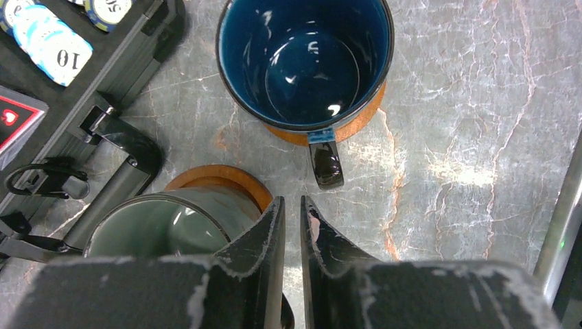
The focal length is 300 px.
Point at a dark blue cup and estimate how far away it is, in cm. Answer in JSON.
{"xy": [306, 49], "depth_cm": 21.6}
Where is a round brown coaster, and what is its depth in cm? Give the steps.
Position in the image: (219, 175)
Opposite edges: (180, 174), (271, 194)
Apparent size = sqrt((271 - 180)^2 + (194 - 174)^2) = 93 px
Physical size: about 7.7 cm
Depth = focal length * physical size / apparent size = 300 * 7.7 / 93 = 24.8 cm
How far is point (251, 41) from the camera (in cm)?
18.4
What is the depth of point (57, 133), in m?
0.208
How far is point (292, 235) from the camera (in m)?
0.245
